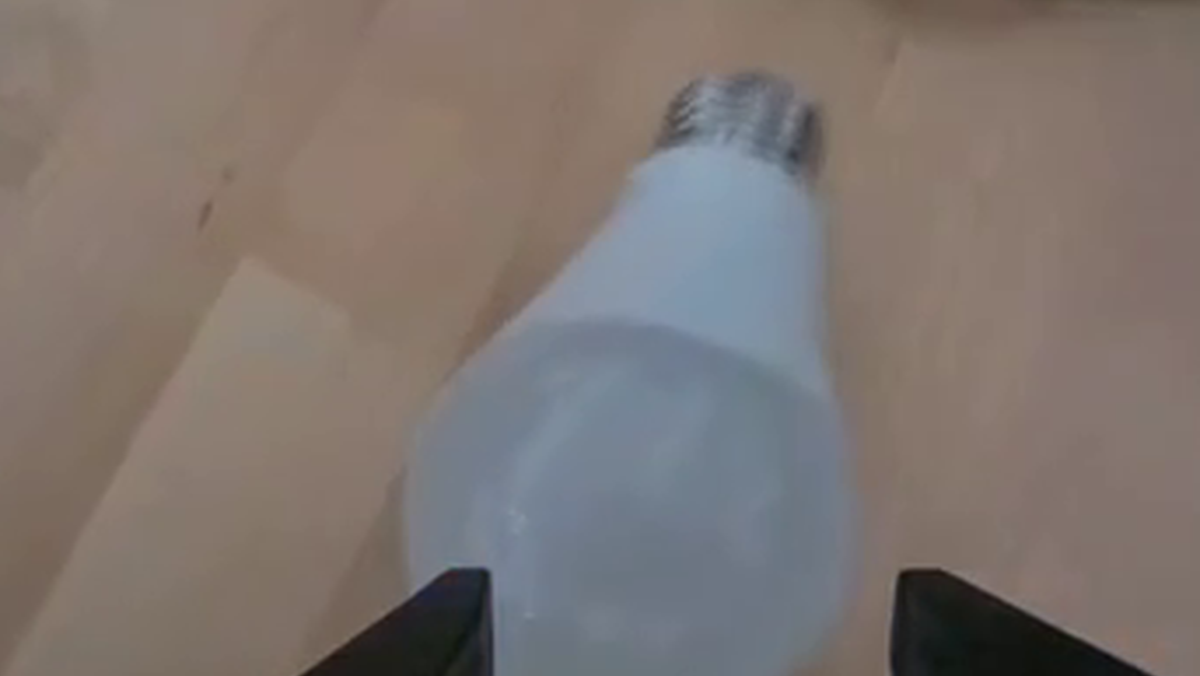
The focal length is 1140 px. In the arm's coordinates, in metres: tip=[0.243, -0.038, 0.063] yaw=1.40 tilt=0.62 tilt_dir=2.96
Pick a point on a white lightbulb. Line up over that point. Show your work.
White lightbulb: pixel (648, 453)
Going straight down, the gripper lands at: (679, 638)
Gap right in the picture ~ -0.003 m
Gap up in the picture ~ 0.020 m
Picture right, in the arm's axes = (cos(yaw), sin(yaw)) = (cos(1.40), sin(1.40)) = (0.170, 0.985)
Picture up, in the arm's axes = (-sin(yaw), cos(yaw)) = (-0.985, 0.170)
Move = gap right * picture right + gap up * picture up = -0.003 * (0.170, 0.985) + 0.020 * (-0.985, 0.170) = (-0.020, 0.000) m
Target = tip + move = (0.243, -0.038) + (-0.020, 0.000) = (0.223, -0.038) m
Distance to move = sqrt((-0.020)**2 + 0.000**2) = 0.02000 m
Lined up already (within 0.02 m)? 0.02000 >= 0.02, so no
